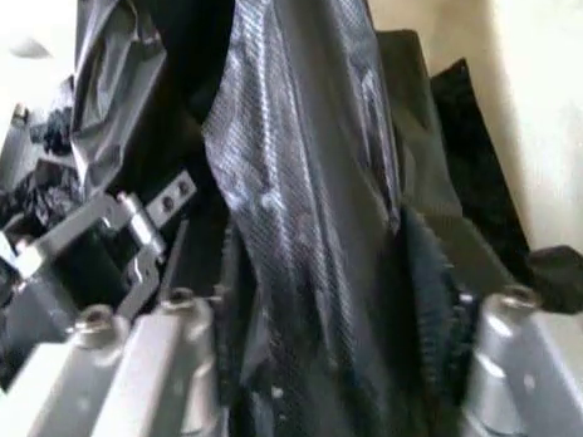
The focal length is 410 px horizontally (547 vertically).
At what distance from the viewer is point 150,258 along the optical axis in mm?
172

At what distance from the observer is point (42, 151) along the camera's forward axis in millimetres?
1039

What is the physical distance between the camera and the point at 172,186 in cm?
18.9

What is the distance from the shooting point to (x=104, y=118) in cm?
18.0

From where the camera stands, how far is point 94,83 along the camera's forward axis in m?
0.179

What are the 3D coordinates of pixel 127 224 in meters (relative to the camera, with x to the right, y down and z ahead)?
(-0.071, 0.002, 0.171)

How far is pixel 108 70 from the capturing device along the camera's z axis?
0.586 feet

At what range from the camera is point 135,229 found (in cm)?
17.2

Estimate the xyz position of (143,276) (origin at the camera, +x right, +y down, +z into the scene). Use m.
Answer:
(-0.063, 0.019, 0.170)

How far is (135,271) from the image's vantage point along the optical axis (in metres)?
0.168

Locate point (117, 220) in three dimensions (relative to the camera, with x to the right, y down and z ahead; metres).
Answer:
(-0.073, 0.001, 0.167)

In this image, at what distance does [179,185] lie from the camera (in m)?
0.192
